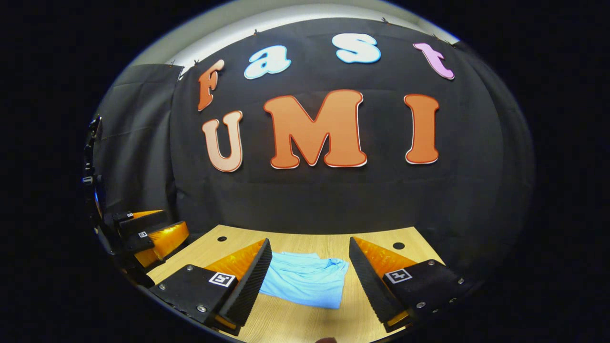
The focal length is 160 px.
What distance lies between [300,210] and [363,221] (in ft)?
0.916

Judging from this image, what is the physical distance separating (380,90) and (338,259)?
0.699 m

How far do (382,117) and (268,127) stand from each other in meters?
0.416

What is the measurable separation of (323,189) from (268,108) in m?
0.409

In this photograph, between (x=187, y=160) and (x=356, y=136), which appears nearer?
(x=356, y=136)

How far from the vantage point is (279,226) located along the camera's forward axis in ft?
2.253

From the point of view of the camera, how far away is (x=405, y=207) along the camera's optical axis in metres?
0.534

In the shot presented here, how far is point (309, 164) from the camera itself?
547 millimetres

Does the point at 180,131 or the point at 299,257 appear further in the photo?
the point at 180,131

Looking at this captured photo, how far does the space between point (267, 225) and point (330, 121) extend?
1.969 ft

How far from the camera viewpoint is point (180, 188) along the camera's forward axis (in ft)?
1.928

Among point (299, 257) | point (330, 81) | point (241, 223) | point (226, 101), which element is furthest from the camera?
point (241, 223)

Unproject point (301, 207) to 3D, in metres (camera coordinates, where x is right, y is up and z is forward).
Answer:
(-0.018, -0.152, 0.623)

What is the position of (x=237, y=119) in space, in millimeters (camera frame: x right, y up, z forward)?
(-291, 268, 562)

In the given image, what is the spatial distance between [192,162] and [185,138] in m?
0.151

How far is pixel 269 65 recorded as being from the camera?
465 millimetres

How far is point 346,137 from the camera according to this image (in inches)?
19.24

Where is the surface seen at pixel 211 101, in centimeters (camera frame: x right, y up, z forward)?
(-48.5, 42.9, 58.5)

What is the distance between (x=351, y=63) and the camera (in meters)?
0.397

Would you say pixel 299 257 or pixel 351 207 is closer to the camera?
pixel 299 257

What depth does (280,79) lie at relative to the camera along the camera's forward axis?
18.76 inches

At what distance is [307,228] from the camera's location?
65.8 centimetres

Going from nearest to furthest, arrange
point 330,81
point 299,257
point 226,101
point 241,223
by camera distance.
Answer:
point 330,81, point 299,257, point 226,101, point 241,223
